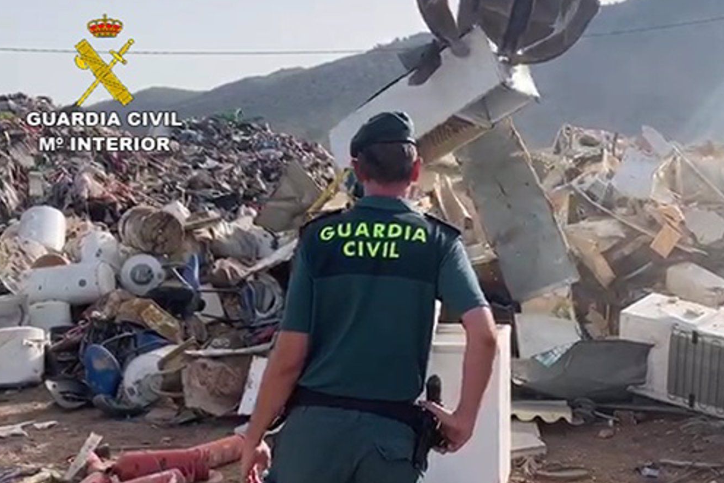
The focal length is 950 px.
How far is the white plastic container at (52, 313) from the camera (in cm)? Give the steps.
Edge pixels: (26, 319), (71, 312)
Real size ≈ 37.3 cm
Apparent size = √((71 - 26)² + (319 - 312)²) = 46 px
Distance = focal length · real size / apparent size = 950 · 37.3 / 46 = 770.3 cm
